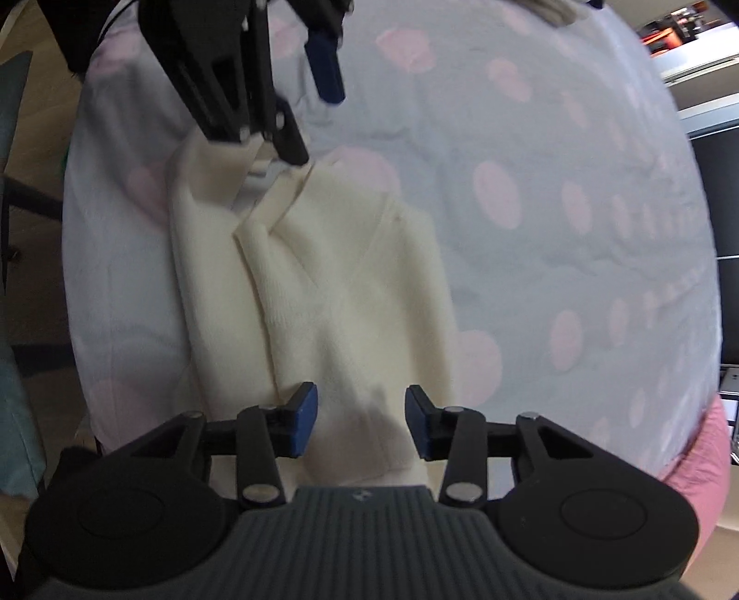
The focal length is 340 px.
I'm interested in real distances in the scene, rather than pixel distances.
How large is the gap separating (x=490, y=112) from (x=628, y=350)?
42.2cm

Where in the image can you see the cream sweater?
(323, 295)

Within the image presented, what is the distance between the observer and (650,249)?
1.591ft

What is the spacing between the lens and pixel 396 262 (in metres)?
0.203

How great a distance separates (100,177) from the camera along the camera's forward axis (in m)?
0.194

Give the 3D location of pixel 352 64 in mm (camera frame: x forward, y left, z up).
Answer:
(264, 13, 230)

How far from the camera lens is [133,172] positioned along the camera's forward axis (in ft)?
0.671

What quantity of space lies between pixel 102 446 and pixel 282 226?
224mm

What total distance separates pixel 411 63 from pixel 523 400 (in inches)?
14.94

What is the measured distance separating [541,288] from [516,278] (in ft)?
0.144

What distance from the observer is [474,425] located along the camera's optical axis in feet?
0.277

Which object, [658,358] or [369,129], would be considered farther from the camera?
[658,358]

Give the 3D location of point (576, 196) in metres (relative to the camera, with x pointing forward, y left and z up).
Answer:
(0.385, -0.283, 0.152)

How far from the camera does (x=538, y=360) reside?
34.9cm

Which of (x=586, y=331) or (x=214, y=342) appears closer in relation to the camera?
(x=214, y=342)

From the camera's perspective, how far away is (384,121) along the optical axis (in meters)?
0.277

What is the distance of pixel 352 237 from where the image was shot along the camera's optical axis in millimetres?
197

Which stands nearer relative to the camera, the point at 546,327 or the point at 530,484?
the point at 530,484
